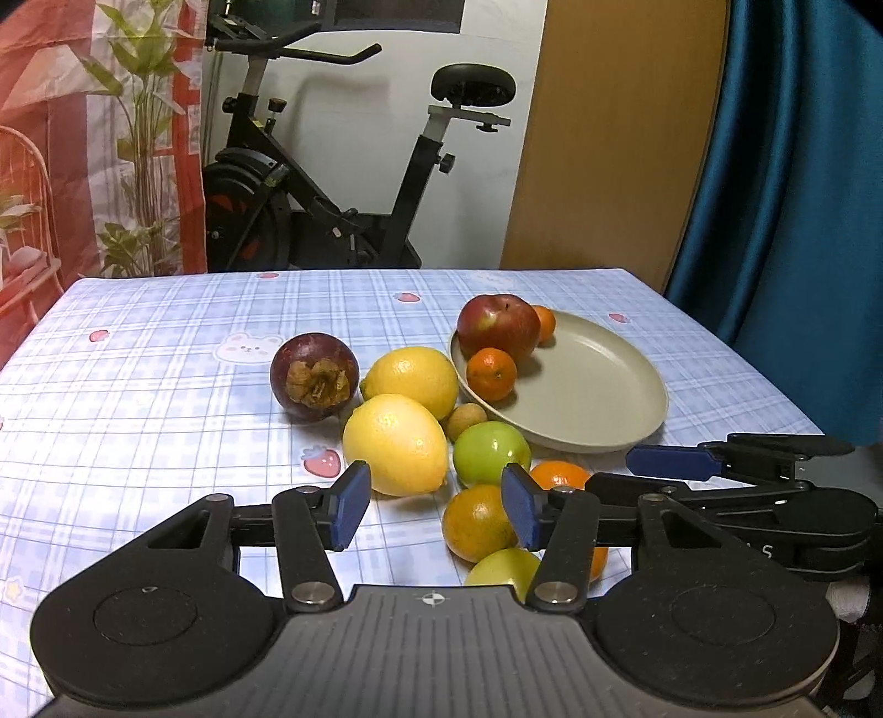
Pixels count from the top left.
> Would the exercise bike @ (255, 230) need a longer hook than the orange @ (491, 372) to pull it in to the camera?
yes
> Which way in the image should the red apple @ (504, 322) be dragged so it ends up nearer the exercise bike @ (255, 230), left or right?
left
> If I put my fingers on the left side of the exercise bike @ (255, 230), from the camera's view, are they between the exercise bike @ (255, 230) and the orange @ (491, 372)?
no
> Using clock directions with 12 straight ahead, is the beige plate @ (586, 392) nearer 3 o'clock or 9 o'clock for someone in front of the camera facing it?
9 o'clock
